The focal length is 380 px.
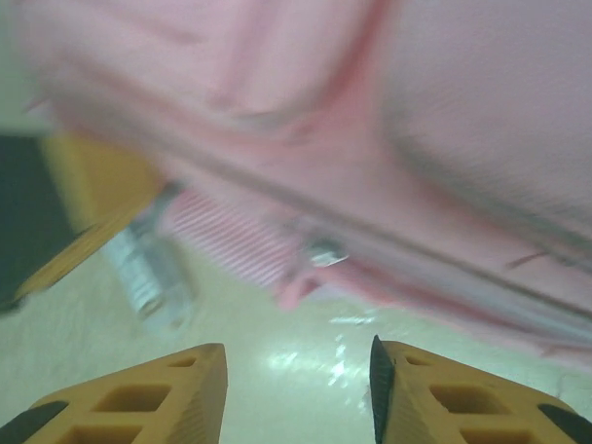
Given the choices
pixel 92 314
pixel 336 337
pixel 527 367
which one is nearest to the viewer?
pixel 527 367

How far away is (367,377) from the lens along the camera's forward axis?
0.741 ft

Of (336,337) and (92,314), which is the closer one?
(336,337)

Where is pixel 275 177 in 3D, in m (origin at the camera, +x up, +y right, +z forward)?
(0.018, -0.008, 0.153)

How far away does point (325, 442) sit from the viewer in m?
0.241

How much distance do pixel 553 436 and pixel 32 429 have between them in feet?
0.250

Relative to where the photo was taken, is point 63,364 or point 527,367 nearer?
point 527,367

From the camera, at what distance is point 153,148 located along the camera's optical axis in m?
0.181

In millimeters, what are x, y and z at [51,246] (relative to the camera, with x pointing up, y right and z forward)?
(-8, -82, 128)

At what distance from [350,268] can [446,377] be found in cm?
7.9

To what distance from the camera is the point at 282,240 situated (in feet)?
0.542

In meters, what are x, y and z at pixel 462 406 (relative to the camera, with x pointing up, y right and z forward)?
(-0.035, 0.032, 0.073)

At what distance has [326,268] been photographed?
0.153m

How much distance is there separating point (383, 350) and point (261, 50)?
0.111 metres

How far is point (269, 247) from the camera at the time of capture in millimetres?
172

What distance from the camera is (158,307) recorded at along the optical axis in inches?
10.23

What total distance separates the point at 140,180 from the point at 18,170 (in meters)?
0.042

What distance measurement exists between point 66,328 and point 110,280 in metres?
0.071

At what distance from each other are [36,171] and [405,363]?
129 millimetres

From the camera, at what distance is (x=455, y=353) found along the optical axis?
0.675ft

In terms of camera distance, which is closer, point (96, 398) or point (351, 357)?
point (96, 398)

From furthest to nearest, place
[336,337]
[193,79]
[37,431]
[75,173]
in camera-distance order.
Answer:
[336,337]
[193,79]
[75,173]
[37,431]

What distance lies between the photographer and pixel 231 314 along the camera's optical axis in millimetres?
259
